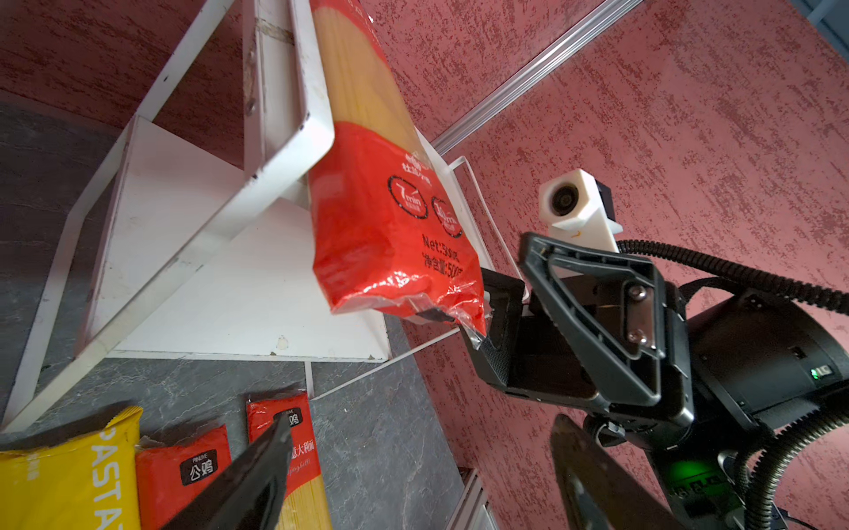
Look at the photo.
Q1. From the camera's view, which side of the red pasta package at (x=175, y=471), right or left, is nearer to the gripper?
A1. right

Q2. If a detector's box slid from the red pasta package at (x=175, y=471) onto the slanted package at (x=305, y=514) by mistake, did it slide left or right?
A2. right

